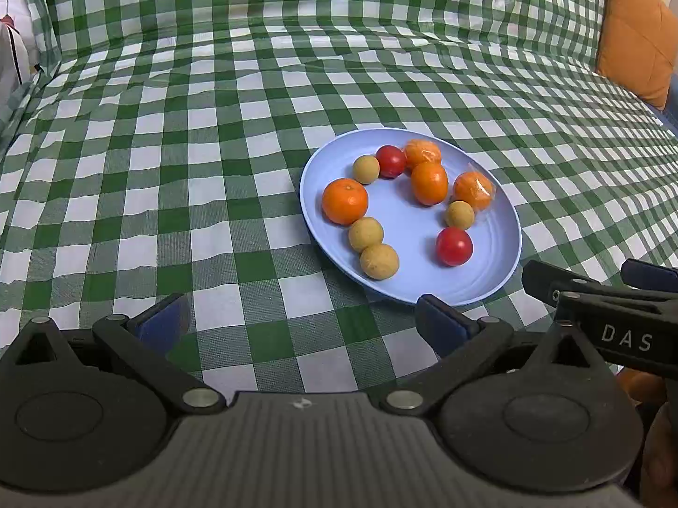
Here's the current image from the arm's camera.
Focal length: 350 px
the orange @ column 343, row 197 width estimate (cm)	3.7
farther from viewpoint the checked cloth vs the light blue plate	checked cloth
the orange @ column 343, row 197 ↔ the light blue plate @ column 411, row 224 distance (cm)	6.9
